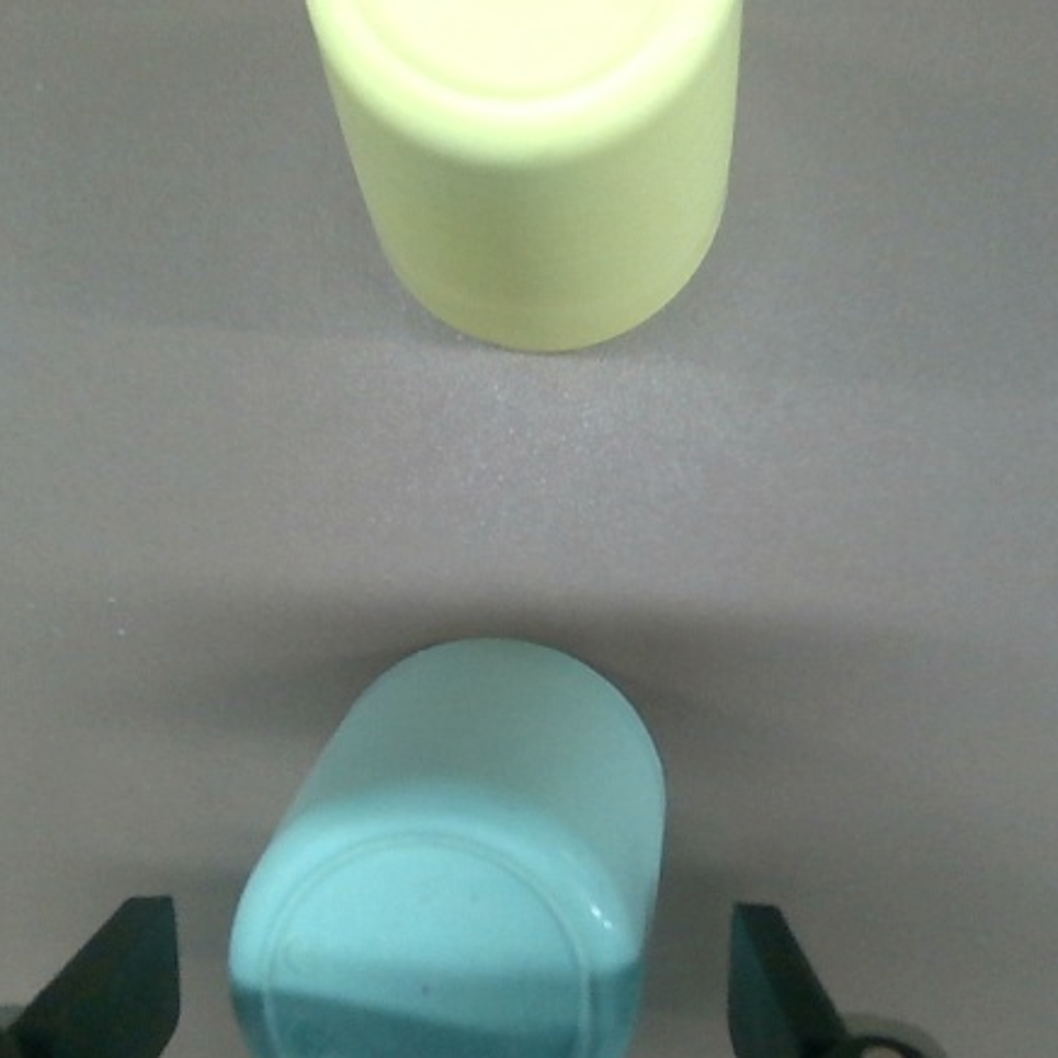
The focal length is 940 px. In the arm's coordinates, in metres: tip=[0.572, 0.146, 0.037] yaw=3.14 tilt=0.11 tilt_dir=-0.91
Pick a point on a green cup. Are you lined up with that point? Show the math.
Green cup: pixel (452, 884)
Going straight down, the gripper lands at: (463, 927)
Gap right in the picture ≈ 0.004 m
Gap up in the picture ≈ 0.022 m
Picture right, in the arm's axes = (cos(yaw), sin(yaw)) = (cos(3.14), sin(3.14)) = (-1.000, 0.002)
Picture up, in the arm's axes = (-sin(yaw), cos(yaw)) = (-0.002, -1.000)
Move = gap right × picture right + gap up × picture up = 0.004 × (-1.000, 0.002) + 0.022 × (-0.002, -1.000) = (-0.004, -0.022) m
New position = tip + move = (0.572, 0.146) + (-0.004, -0.022) = (0.568, 0.124) m
Length of the move = √((-0.004)² + (-0.022)²) = 0.022 m
Lined up (within 0.02 m)? 0.022 ≥ 0.02, so no
